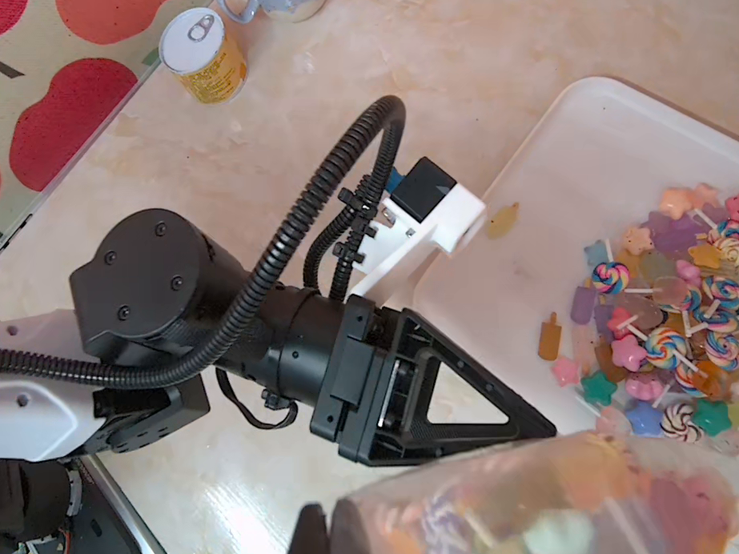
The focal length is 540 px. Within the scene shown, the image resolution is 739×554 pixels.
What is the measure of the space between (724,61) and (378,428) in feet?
1.477

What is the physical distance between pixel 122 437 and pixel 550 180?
0.387 meters

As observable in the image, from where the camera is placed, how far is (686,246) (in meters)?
0.447

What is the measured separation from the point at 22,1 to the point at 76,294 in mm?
432

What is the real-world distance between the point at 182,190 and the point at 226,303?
1.167 feet

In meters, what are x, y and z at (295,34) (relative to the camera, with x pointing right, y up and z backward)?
(-0.084, 0.255, -0.579)

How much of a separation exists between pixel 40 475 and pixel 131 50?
460 millimetres

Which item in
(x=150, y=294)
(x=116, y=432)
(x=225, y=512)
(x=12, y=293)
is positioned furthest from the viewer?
(x=12, y=293)

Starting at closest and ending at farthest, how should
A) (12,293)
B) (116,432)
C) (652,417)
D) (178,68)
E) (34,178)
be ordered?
(116,432)
(652,417)
(178,68)
(12,293)
(34,178)

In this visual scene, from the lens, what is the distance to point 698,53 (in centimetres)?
49.1

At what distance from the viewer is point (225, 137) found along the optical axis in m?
0.562

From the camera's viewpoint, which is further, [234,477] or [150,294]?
[234,477]

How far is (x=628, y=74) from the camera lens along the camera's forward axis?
1.632ft

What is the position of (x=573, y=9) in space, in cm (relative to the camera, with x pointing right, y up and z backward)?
(19.5, 24.4, -52.3)

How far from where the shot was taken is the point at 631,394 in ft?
1.405

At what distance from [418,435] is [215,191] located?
0.379 metres

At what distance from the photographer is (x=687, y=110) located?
0.481 meters

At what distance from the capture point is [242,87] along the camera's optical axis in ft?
1.883

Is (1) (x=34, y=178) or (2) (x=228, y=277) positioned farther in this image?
(1) (x=34, y=178)

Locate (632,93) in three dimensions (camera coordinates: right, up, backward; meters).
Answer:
(0.226, 0.152, -0.481)

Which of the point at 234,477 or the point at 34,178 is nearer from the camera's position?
the point at 234,477

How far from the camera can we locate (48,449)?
9.27 inches

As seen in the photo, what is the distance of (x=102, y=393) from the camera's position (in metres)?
0.256
